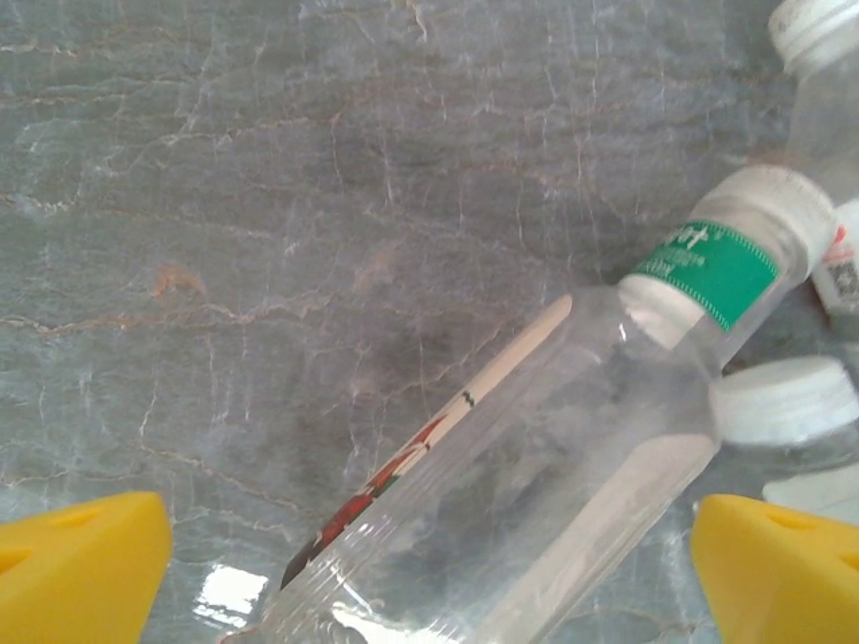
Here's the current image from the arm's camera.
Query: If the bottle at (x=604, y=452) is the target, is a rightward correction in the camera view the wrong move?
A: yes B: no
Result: B: no
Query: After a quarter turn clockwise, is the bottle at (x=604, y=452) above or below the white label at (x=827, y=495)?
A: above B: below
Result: A: above
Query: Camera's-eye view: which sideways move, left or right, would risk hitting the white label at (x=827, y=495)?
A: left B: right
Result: B: right
